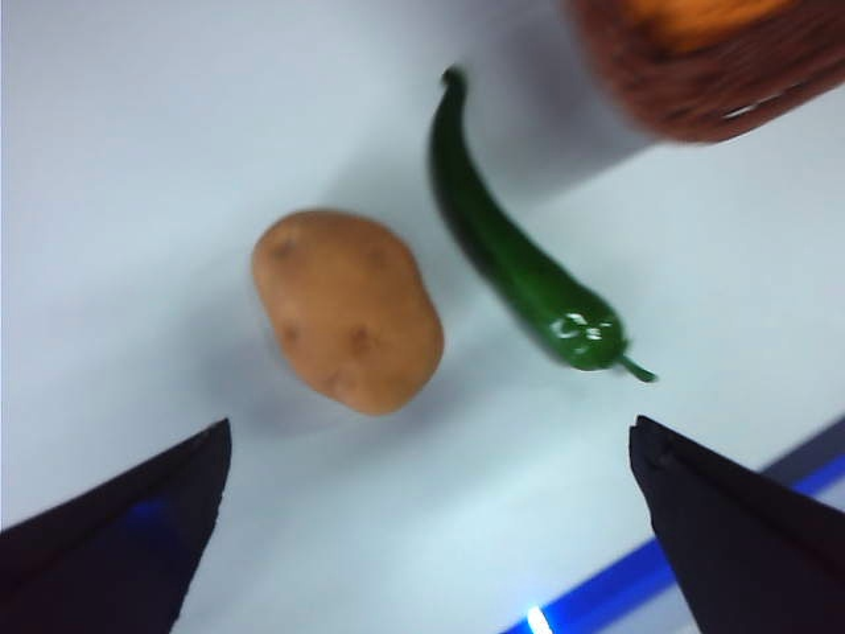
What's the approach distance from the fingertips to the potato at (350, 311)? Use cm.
9 centimeters
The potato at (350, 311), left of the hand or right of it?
left
